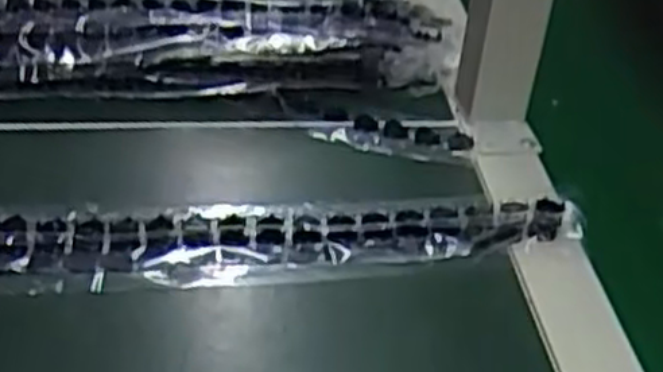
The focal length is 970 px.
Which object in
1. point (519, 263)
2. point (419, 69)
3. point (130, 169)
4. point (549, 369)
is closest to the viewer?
point (549, 369)

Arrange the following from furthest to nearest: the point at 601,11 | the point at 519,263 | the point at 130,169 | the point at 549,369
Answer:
1. the point at 601,11
2. the point at 130,169
3. the point at 519,263
4. the point at 549,369

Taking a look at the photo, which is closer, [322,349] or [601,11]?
[322,349]

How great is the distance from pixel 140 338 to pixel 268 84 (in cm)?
23.2

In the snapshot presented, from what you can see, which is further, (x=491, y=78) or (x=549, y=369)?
(x=491, y=78)

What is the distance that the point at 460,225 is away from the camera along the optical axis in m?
0.533

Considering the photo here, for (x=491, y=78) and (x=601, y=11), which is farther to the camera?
(x=601, y=11)

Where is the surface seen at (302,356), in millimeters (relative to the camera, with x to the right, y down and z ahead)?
(-14, 81, 460)

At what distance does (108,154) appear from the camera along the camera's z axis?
23.23 inches

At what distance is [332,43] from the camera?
0.637 meters

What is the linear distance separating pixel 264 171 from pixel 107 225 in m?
0.111

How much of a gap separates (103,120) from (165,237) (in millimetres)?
124

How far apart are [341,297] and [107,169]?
0.184 meters

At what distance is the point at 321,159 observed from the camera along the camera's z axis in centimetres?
59.1

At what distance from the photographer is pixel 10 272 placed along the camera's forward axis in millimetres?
482

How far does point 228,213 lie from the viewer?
0.536m

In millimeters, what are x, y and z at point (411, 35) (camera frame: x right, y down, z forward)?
(55, -103, 664)

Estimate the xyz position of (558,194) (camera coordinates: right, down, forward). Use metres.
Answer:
(0.130, 0.005, 0.559)

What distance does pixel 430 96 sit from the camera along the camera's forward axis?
2.140 ft

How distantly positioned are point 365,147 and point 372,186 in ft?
0.143

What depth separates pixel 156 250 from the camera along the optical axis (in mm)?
500

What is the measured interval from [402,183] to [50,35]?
0.794 feet

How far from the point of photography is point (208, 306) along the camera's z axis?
47.8 cm
